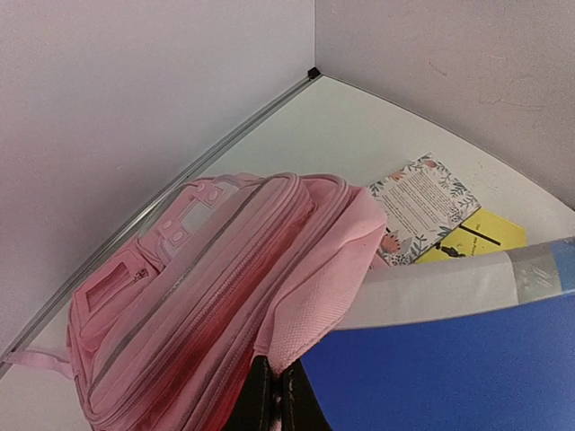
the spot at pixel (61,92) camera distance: 30.8 centimeters
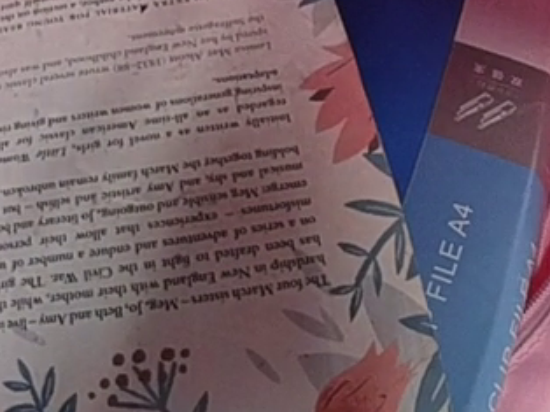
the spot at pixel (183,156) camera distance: 15.1 centimeters
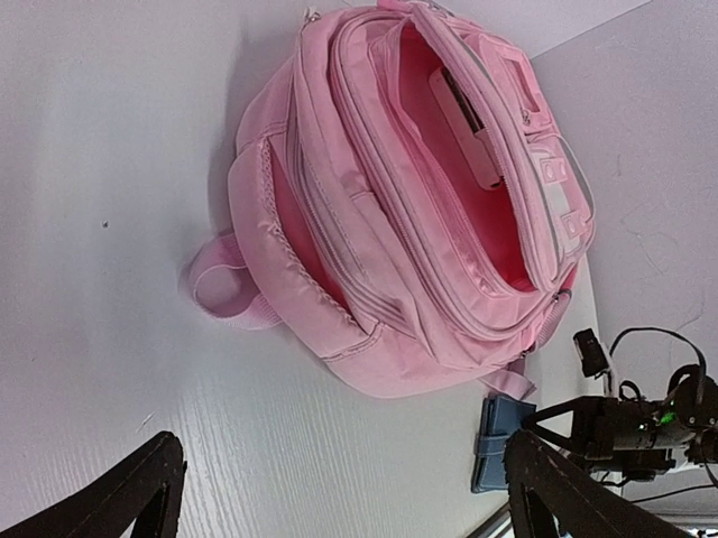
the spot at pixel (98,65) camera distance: 20.2 centimeters
